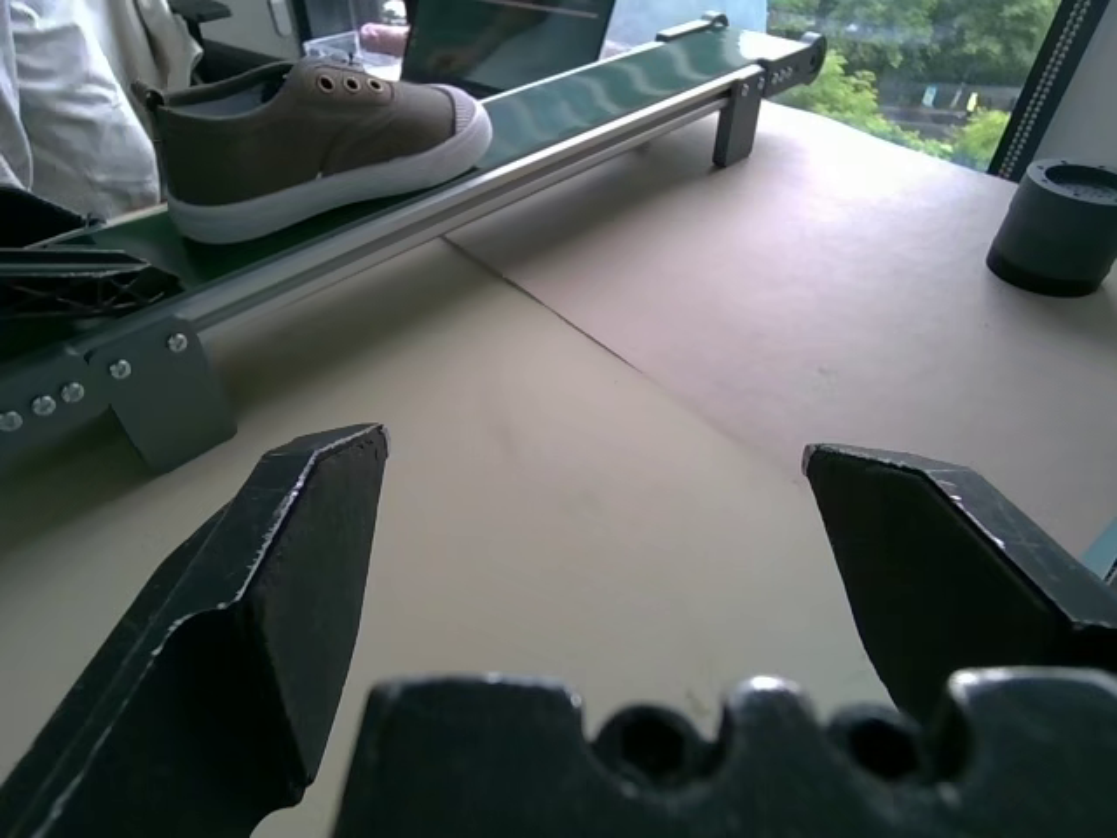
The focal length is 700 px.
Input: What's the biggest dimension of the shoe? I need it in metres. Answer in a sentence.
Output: I'd say 0.139 m.
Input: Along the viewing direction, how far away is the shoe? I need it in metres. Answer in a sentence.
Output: It's about 0.279 m away.
